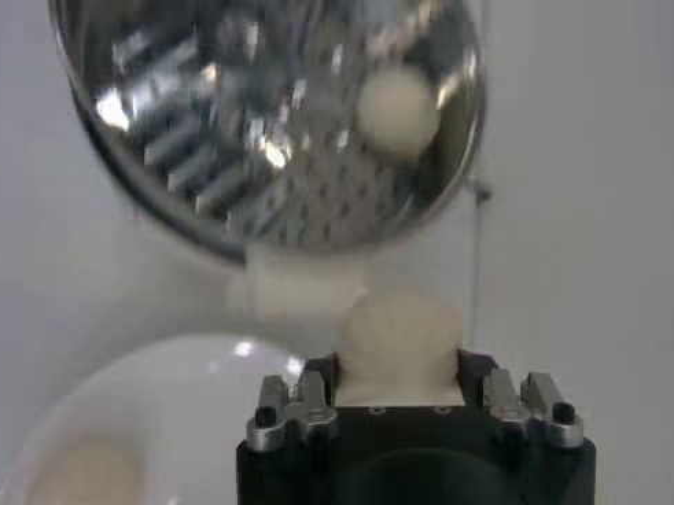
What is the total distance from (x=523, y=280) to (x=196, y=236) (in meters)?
0.468

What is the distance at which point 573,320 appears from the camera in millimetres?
636

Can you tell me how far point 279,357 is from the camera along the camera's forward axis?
45.8 centimetres

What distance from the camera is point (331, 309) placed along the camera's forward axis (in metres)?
0.310

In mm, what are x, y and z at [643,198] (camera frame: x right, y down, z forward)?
(526, -94, 729)

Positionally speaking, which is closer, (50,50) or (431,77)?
(431,77)

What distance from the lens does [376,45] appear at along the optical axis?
412mm

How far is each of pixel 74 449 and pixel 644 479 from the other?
0.743 meters

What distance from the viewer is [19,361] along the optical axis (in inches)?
16.02

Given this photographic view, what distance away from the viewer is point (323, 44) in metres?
0.393

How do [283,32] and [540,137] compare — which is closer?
[283,32]

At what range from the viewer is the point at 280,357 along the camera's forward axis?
0.459 meters

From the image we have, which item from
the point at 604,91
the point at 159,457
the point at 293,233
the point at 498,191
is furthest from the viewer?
the point at 604,91

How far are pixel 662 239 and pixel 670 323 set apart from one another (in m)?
0.143

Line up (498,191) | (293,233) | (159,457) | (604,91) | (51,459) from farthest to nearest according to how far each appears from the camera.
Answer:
(604,91) → (498,191) → (159,457) → (51,459) → (293,233)

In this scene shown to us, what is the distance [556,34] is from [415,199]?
513mm

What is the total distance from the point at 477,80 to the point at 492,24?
0.367 m

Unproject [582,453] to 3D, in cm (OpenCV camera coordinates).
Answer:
(8.1, 6.6, 14.0)

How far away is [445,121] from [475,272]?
26.3 cm

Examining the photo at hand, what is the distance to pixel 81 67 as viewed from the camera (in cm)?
31.2

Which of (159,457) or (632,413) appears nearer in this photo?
(159,457)

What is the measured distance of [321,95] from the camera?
0.385m

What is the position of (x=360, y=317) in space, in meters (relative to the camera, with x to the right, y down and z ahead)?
(0.012, 0.033, 0.231)
